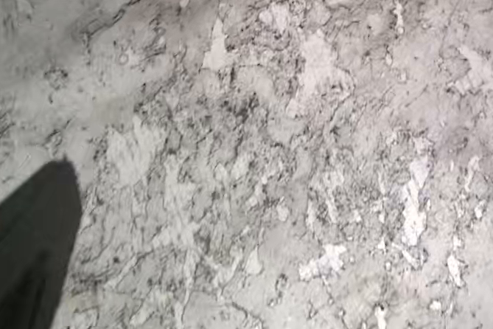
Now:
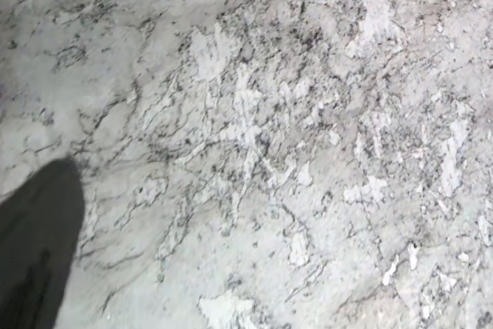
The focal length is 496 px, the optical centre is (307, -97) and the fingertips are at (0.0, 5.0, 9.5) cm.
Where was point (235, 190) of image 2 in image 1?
[177, 300]
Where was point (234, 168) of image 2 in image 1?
[173, 276]
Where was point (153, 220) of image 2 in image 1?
out of view
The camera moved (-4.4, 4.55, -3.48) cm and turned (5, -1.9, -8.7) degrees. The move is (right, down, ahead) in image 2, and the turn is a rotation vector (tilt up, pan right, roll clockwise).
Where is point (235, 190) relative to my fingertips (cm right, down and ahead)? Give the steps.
In image 1: (177, 300)
Lens distortion: small
With the camera's turn undone = (177, 300) rotated by (-5, 1.9, 8.7) degrees = (120, 346)
Disparity in y = 346 - 190 = 156 px
Pixels from centre = 346 - (-97) = 443 px
Depth = (focal length * move down - pixels from centre * move ahead) / disparity = (496 * 4.55 - 443 * (-3.48)) / 156 = (2256.8 - (-1541.64)) / 156 = 3798.44 / 156 = 24.3 cm
Right of the camera ≈ -3.6 cm
Down from the camera ≈ 13.1 cm
From the fingertips = (right, down, depth) - fingertips = (-3.6, 13.1, 24.3) - (0.0, 5.0, 9.5) = (-3.6, 8.1, 14.8) cm
Would the fingertips close on that exact spot? no
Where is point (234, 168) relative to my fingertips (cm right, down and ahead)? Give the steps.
In image 1: (173, 276)
Lens distortion: small
With the camera's turn undone = (173, 276) rotated by (-5, 1.9, 8.7) degrees = (120, 318)
Disparity in y = 318 - 168 = 150 px
Pixels from centre = 318 - (-97) = 415 px
Depth = (focal length * move down - pixels from centre * move ahead) / disparity = (496 * 4.55 - 415 * (-3.48)) / 150 = (2256.8 - (-1444.2)) / 150 = 3701 / 150 = 24.7 cm
Right of the camera ≈ -3.7 cm
Down from the camera ≈ 12.4 cm
From the fingertips = (right, down, depth) - fingertips = (-3.7, 12.4, 24.7) - (0.0, 5.0, 9.5) = (-3.7, 7.4, 15.2) cm
Would the fingertips close on that exact spot? no
